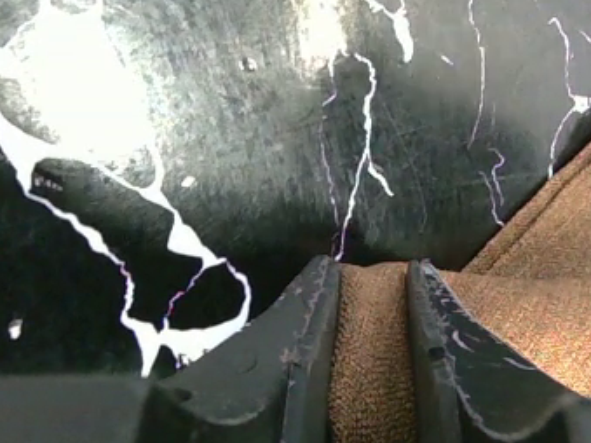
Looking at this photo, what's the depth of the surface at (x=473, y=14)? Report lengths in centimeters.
Somewhere near 16.2 centimeters.
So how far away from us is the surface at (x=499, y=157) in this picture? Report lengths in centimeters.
17.6 centimeters from the camera.
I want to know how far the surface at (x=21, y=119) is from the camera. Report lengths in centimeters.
I'd estimate 11.9 centimeters.
